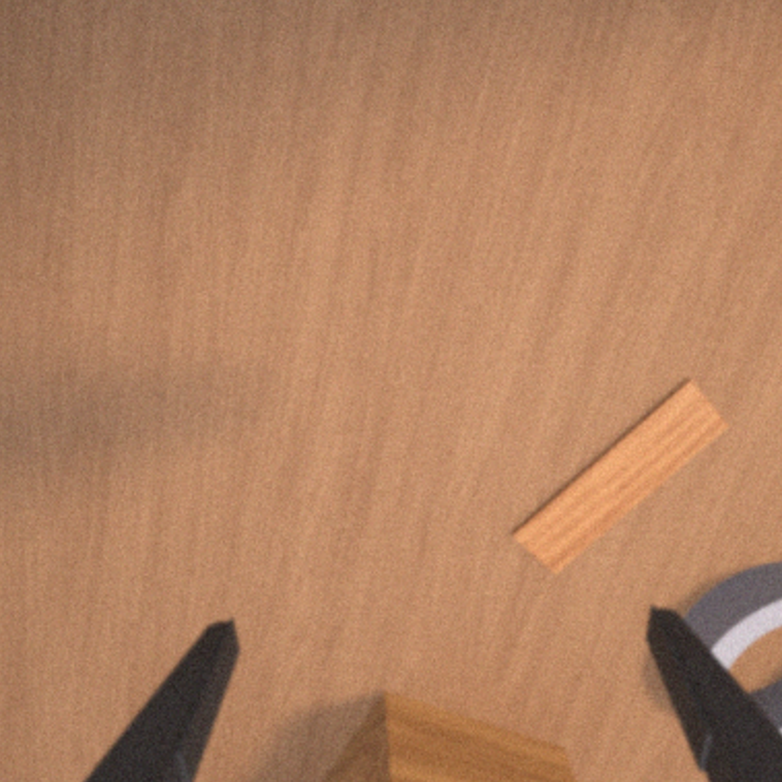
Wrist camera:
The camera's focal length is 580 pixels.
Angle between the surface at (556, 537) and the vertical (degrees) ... 90
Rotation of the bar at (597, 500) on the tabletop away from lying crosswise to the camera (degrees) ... 45
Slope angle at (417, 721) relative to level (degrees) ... 90
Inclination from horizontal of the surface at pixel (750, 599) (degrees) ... 89
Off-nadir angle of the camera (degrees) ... 23
